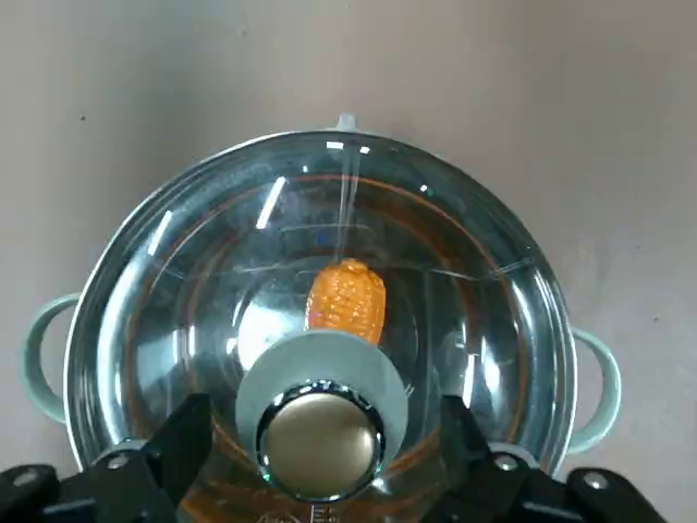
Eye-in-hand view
**Question:** In gripper terms, how much left/right and up/down until the tool tip points at the lid at (x=325, y=280)? No need to be exact. Reply in plain English.
**Answer:** Move the gripper 9 millimetres left and 30 millimetres up.

**Question:** In gripper terms, how much left/right and up/down until the tool tip points at the orange corn at (x=346, y=293)? No need to be exact. Reply in plain English.
**Answer:** Move the gripper 5 millimetres right and 23 millimetres up.

**Question:** Robot, how far forward along the gripper's axis is the lid at (x=325, y=280) from your fingertips? No need to be exact. Reply in plain English.
**Answer:** 103 millimetres in the pointing direction.

